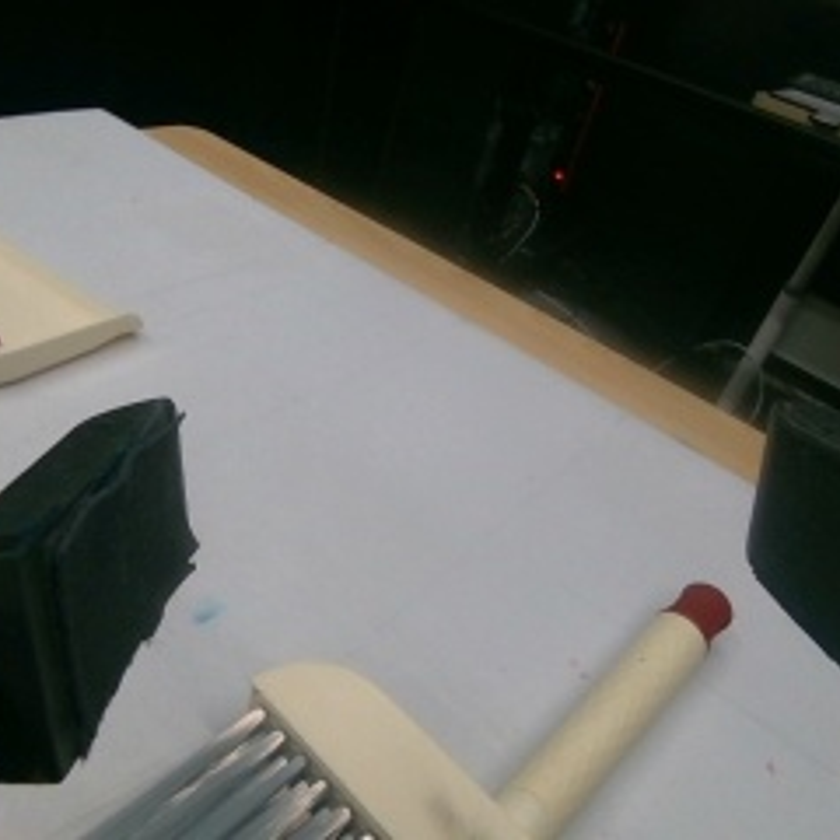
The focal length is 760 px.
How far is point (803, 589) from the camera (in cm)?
9.0
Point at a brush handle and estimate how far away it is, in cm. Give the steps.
Position in the image: (554, 782)
Edge pixels: (592, 687), (642, 730)
Span in the image = sqrt((642 - 592)**2 + (730 - 687)**2) = 66 px
True span ~ 2.1 cm
Depth = focal length * true span / span in the image = 760 * 2.1 / 66 = 24.2 cm
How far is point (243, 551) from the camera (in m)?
0.296
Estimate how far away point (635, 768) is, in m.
0.258
